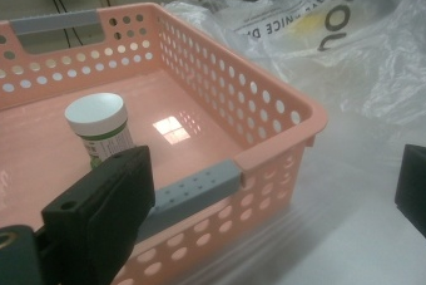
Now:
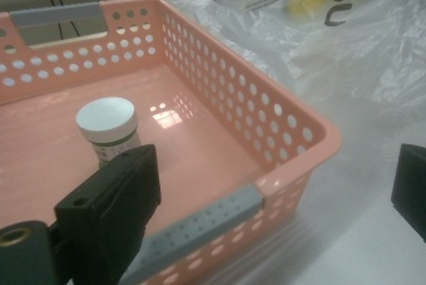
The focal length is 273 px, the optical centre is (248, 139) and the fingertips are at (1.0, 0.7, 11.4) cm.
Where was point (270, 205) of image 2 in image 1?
[256, 188]
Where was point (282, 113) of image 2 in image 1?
[270, 99]
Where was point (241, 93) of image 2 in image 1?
[231, 86]
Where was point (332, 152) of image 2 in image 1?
[319, 129]
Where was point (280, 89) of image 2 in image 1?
[267, 76]
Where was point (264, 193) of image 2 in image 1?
[243, 167]
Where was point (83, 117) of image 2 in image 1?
[72, 111]
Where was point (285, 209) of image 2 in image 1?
[276, 198]
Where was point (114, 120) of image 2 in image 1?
[103, 112]
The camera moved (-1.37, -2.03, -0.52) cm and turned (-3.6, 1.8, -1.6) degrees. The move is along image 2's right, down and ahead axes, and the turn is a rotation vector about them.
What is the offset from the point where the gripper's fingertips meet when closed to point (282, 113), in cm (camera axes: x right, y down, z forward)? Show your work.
Same point in image 1: (270, 99)
Lens distortion: small
Without the rotation = (270, 99) rotated by (3.6, -1.8, 1.6) degrees = (263, 82)
Shift in y = 82 - 113 = -31 px
Pixels from centre = 82 - 139 = -57 px
Depth = (focal length × move down - pixels from centre × move ahead) / shift = (273 × (-2.03) - (-57) × (-0.52)) / (-31) = (-554.19 - 29.64) / (-31) = -583.83 / (-31) = 18.8 cm
Right of the camera = (x - centre x) × depth / focal length = (282 - 248) × 18.8 / 273 = 2.3 cm
Down from the camera = (y - centre y) × depth / focal length = (113 - 139) × 18.8 / 273 = -1.8 cm
Offset = (right, down, depth) - fingertips = (2.3, -1.8, 18.8) - (1.0, 0.7, 11.4) = (1.3, -2.5, 7.4) cm
Would the fingertips close on that exact spot? no
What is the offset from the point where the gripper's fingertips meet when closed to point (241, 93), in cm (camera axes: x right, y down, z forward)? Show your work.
Same point in image 1: (231, 86)
Lens distortion: small
Without the rotation = (231, 86) rotated by (3.6, -1.8, 1.6) degrees = (224, 67)
Shift in y = 67 - 93 = -26 px
Pixels from centre = 67 - 139 = -72 px
Depth = (focal length × move down - pixels from centre × move ahead) / shift = (273 × (-2.03) - (-72) × (-0.52)) / (-26) = (-554.19 - 37.44) / (-26) = -591.63 / (-26) = 22.8 cm
Right of the camera = (x - centre x) × depth / focal length = (241 - 248) × 22.8 / 273 = -0.6 cm
Down from the camera = (y - centre y) × depth / focal length = (93 - 139) × 22.8 / 273 = -3.8 cm
Offset = (right, down, depth) - fingertips = (-0.6, -3.8, 22.8) - (1.0, 0.7, 11.4) = (-1.6, -4.5, 11.4) cm
Would the fingertips close on that exact spot? no
